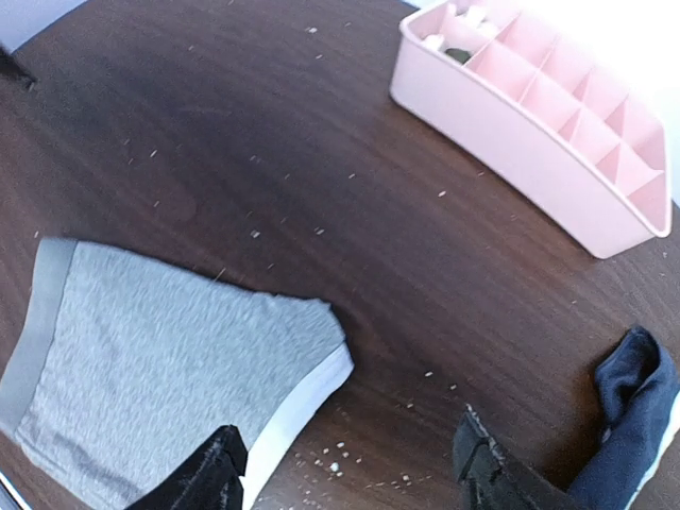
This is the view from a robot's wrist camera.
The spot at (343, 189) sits 11.3 in from the camera.
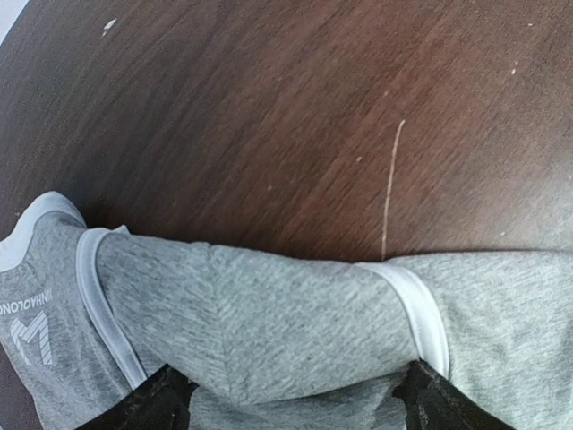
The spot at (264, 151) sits 4.2 in from the camera.
